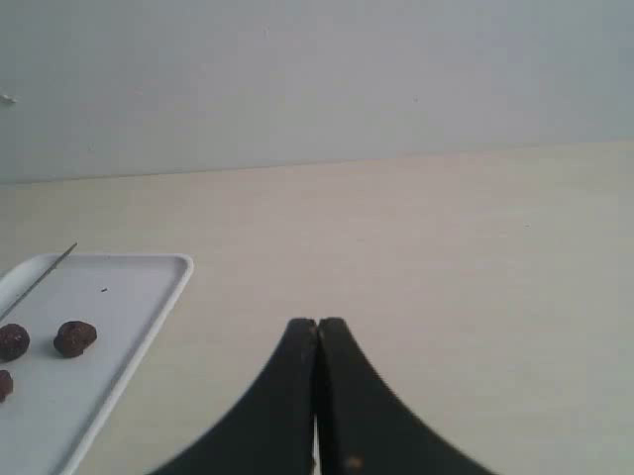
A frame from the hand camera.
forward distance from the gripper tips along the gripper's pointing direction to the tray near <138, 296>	307 millimeters
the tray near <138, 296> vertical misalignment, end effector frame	down by 159 millimeters
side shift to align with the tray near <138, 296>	left by 163 millimeters
